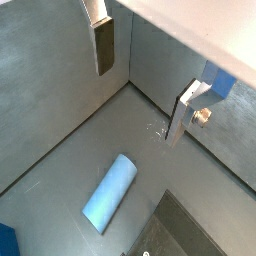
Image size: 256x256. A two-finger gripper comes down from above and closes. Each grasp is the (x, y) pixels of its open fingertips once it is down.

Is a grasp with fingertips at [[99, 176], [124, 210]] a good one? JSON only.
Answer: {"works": true}

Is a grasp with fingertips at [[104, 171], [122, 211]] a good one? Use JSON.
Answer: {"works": true}

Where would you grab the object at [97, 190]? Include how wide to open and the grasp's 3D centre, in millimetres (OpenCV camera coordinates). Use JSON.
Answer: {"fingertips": [[98, 178], [126, 207]], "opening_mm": 65, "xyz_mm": [-24, 85, 278]}

